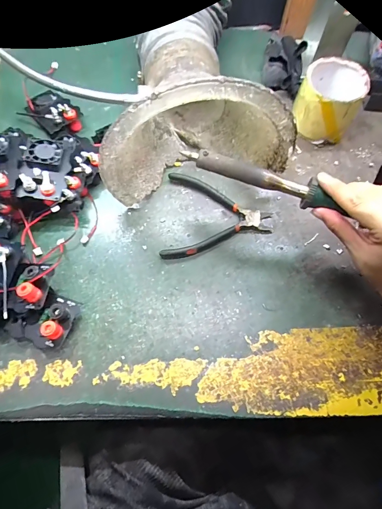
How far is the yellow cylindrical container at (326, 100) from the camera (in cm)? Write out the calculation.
Edges: (351, 60), (311, 142)
Actual span ≈ 12.7 cm
Span in the image = √((351 − 311)² + (142 − 60)²) = 91 px
Focal length ≈ 310 px
Distance from the camera = focal length × actual span ÷ span in the image = 310 × 12.7 ÷ 91 = 43.3 cm
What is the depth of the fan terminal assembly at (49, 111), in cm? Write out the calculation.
Edges: (28, 98), (77, 133)
Actual span ≈ 8.6 cm
Span in the image = √((77 − 28)² + (133 − 98)²) = 60 px
Distance from the camera = focal length × actual span ÷ span in the image = 310 × 8.6 ÷ 60 = 44.4 cm
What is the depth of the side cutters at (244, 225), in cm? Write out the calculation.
Edges: (159, 255), (271, 215)
Actual span ≈ 15.3 cm
Span in the image = √((271 − 159)² + (255 − 215)²) = 119 px
Distance from the camera = focal length × actual span ÷ span in the image = 310 × 15.3 ÷ 119 = 39.9 cm
